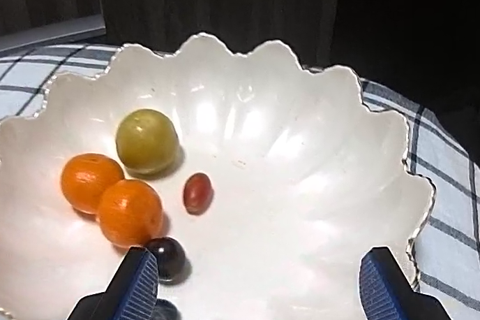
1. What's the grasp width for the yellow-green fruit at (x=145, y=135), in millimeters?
approx. 46 mm
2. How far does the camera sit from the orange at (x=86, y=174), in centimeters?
approx. 27.1 cm
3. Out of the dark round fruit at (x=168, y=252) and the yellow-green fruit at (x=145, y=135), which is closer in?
the dark round fruit
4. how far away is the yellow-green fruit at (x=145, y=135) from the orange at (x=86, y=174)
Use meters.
approx. 0.050 m
